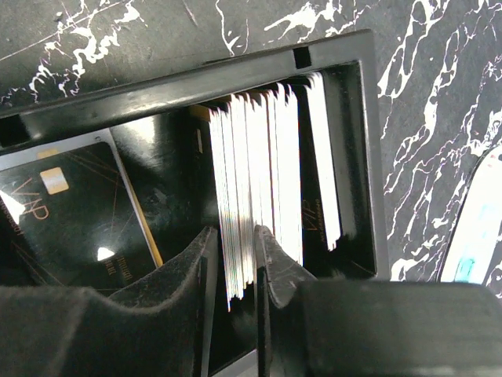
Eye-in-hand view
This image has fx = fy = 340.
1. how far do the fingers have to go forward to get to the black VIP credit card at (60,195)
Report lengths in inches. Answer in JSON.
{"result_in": 0.8}
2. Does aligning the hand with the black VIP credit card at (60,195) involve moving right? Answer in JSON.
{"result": false}
